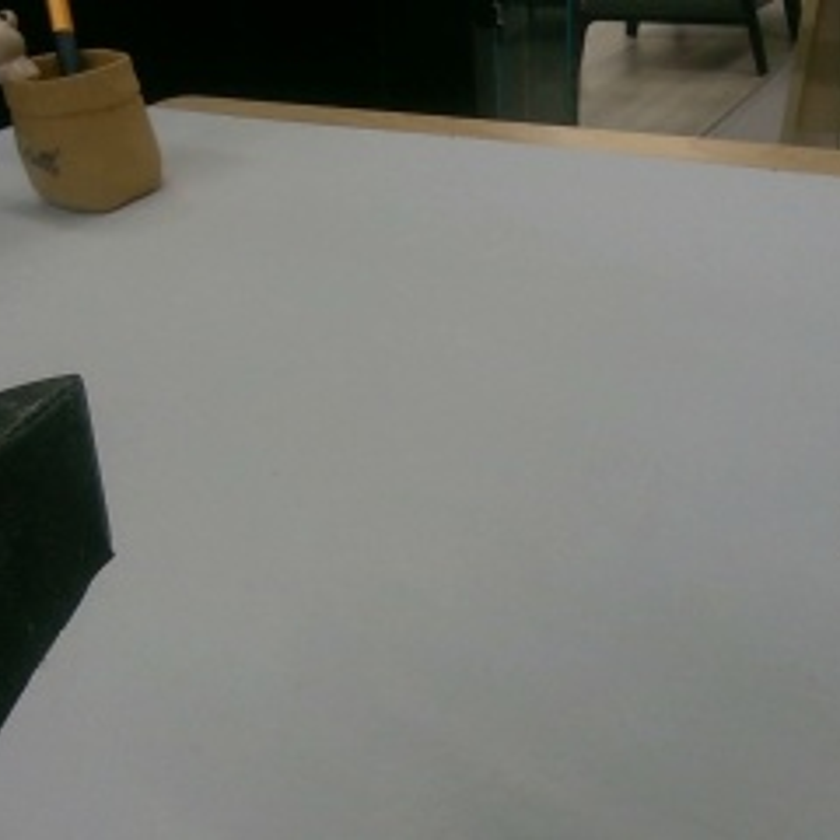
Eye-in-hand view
**Question:** Can the hand, opened 9.8 cm, get around the small tan cup at 78,113?
A) Yes
B) No
**Answer:** A) Yes

